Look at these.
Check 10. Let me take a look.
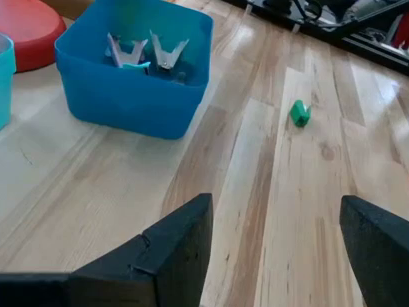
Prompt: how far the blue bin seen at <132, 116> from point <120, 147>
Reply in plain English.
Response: Roughly 0.030 m in a straight line.

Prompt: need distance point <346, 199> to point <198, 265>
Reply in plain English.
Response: I get 0.051 m.

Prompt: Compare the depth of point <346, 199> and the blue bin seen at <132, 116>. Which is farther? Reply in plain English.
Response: The blue bin seen at <132, 116>, it's more distant.

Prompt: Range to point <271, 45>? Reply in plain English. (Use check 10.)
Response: Approximately 0.590 m.

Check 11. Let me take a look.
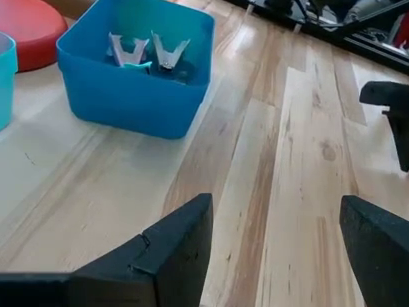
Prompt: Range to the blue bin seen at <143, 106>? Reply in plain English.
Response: It's 0.296 m away.

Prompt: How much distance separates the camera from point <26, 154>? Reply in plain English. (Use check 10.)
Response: I'd estimate 0.275 m.

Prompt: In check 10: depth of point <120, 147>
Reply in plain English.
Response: Approximately 0.304 m.

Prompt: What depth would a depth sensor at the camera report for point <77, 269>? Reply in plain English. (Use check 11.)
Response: Roughly 0.216 m from the viewpoint.

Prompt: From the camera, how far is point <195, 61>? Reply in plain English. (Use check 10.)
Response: The camera is 0.413 m from point <195, 61>.

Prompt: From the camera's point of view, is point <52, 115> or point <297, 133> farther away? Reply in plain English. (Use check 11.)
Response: Probably point <297, 133>.

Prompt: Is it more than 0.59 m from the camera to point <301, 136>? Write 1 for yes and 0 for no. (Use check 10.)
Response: 0

